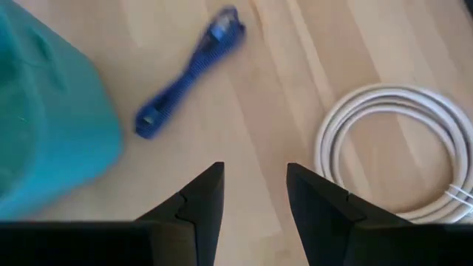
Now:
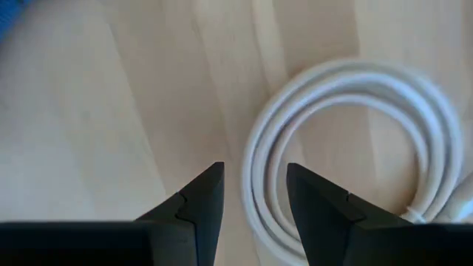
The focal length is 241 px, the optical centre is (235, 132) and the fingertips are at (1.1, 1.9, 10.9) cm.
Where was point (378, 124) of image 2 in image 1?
[406, 124]
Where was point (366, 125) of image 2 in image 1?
[398, 126]
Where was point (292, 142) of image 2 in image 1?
[345, 141]
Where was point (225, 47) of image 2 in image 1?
[296, 89]
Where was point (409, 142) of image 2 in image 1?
[434, 135]
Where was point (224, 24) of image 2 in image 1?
[294, 77]
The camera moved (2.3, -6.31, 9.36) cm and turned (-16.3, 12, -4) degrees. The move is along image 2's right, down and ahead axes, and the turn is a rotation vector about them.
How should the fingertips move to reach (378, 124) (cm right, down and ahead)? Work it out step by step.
Match in image 1: (406, 124)
Lens distortion: small
Without the rotation = (406, 124) rotated by (16.3, -12, 4) degrees = (347, 67)
Shift in y = 67 - 124 = -57 px
Pixels from centre = 67 - 132 = -65 px
Depth = (focal length × move down - pixels from centre × move ahead) / shift = (241 × (-6.31) - (-65) × 9.36) / (-57) = (-1520.71 - (-608.4)) / (-57) = -912.31 / (-57) = 16.0 cm
Right of the camera = (x - centre x) × depth / focal length = (378 - 235) × 16.0 / 241 = 9.5 cm
Down from the camera = (y - centre y) × depth / focal length = (124 - 132) × 16.0 / 241 = -0.5 cm
From the fingertips = (right, down, depth) - fingertips = (9.5, -0.5, 16.0) - (1.1, 1.9, 10.9) = (8.4, -2.4, 5.1) cm
Is that point where the fingertips would close? no
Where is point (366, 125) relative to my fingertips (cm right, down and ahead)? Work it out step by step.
Match in image 1: (398, 126)
Lens distortion: small
Without the rotation = (398, 126) rotated by (16.3, -12, 4) degrees = (340, 69)
Shift in y = 69 - 125 = -56 px
Pixels from centre = 69 - 132 = -63 px
Depth = (focal length × move down - pixels from centre × move ahead) / shift = (241 × (-6.31) - (-63) × 9.36) / (-56) = (-1520.71 - (-589.68)) / (-56) = -931.03 / (-56) = 16.6 cm
Right of the camera = (x - centre x) × depth / focal length = (366 - 235) × 16.6 / 241 = 9.0 cm
Down from the camera = (y - centre y) × depth / focal length = (125 - 132) × 16.6 / 241 = -0.5 cm
From the fingertips = (right, down, depth) - fingertips = (9.0, -0.5, 16.6) - (1.1, 1.9, 10.9) = (7.9, -2.4, 5.7) cm
Is that point where the fingertips would close? no
